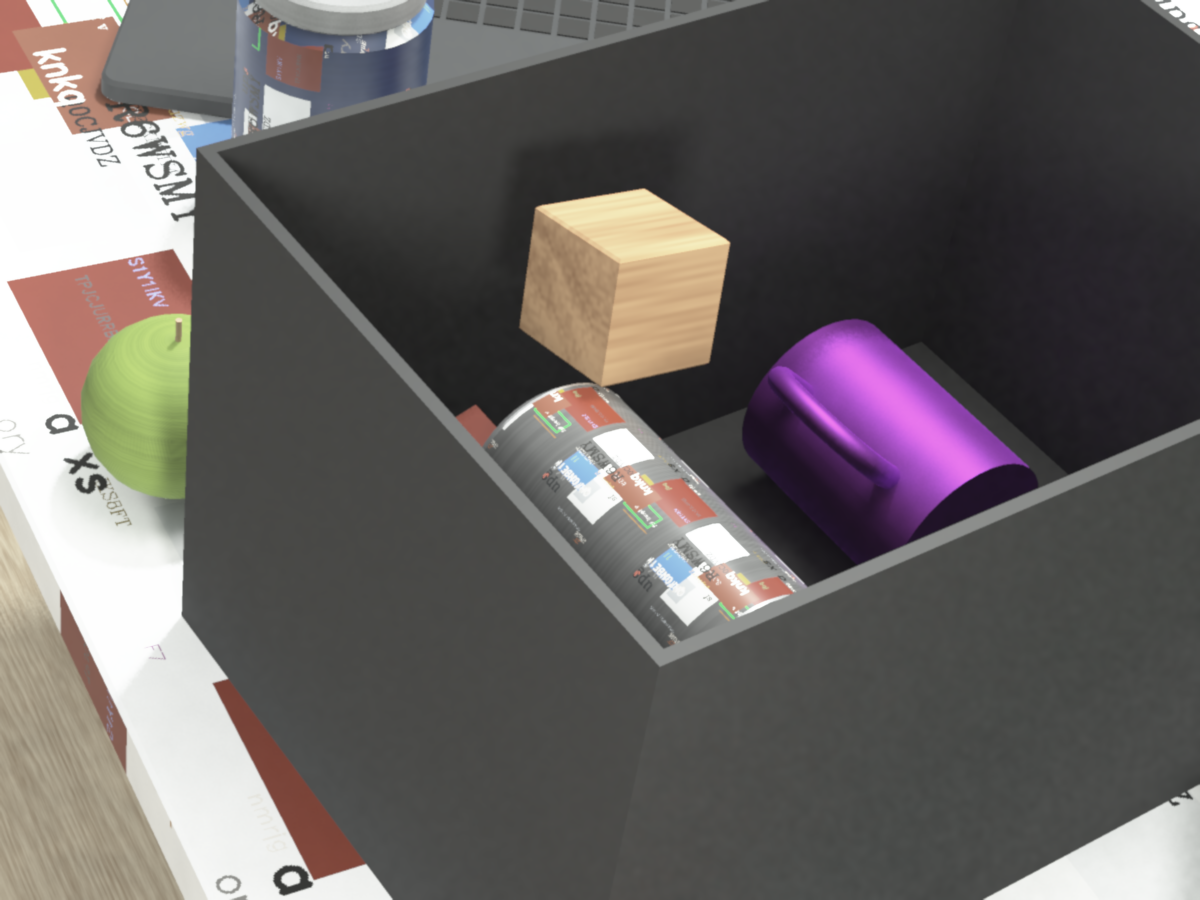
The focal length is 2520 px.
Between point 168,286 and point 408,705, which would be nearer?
point 408,705

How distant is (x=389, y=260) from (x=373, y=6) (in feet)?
0.670

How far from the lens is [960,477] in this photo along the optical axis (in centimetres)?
97.3

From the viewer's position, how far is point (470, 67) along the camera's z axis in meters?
1.253

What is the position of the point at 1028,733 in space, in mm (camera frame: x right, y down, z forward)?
(144, 95, 849)

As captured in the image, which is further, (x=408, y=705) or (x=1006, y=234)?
(x=1006, y=234)

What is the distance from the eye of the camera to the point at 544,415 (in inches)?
32.68

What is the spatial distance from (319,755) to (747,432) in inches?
9.53

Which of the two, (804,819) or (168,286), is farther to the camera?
(168,286)

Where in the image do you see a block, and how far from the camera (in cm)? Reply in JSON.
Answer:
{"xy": [623, 286], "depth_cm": 83.2}

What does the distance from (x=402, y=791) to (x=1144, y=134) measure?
1.306ft

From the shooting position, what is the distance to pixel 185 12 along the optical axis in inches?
49.44

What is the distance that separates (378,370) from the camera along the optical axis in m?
0.764

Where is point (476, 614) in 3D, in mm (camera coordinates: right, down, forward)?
(-37, 50, 760)

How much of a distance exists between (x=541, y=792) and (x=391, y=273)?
0.232m

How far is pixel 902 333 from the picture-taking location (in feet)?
3.735

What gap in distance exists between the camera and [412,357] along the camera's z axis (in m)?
0.947

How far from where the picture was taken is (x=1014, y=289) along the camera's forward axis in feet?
3.571
